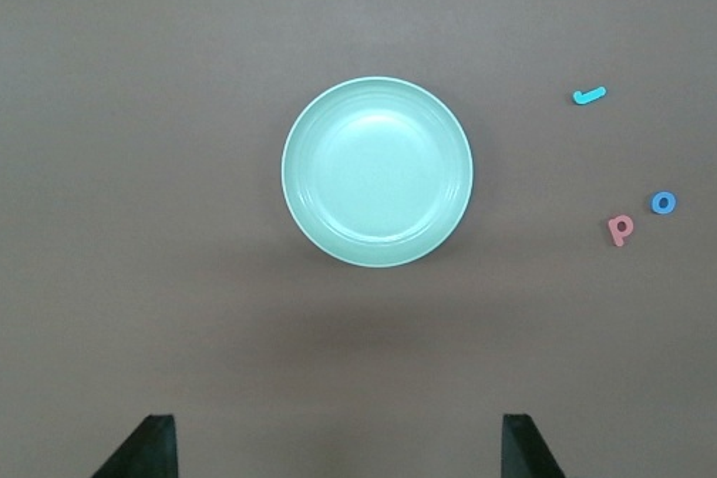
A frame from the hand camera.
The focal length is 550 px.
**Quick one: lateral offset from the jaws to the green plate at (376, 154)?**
right: 1.0 cm

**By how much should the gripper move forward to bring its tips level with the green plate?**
43.2 cm

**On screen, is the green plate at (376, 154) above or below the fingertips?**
above

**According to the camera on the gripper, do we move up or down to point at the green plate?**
up

